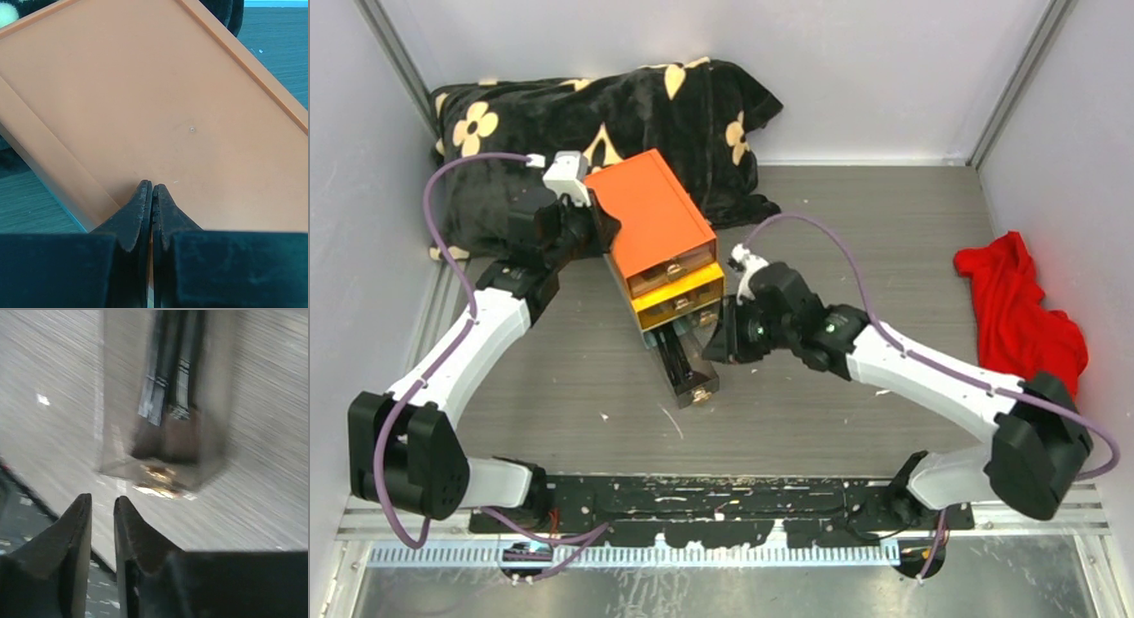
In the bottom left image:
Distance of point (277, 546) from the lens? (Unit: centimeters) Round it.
It's about 26 centimeters away.

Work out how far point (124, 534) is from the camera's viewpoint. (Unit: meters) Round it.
It's 0.10 meters away.

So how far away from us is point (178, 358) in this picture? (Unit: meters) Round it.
0.26 meters, roughly.

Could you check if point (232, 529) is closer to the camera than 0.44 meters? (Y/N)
Y

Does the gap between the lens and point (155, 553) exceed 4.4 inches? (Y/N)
N

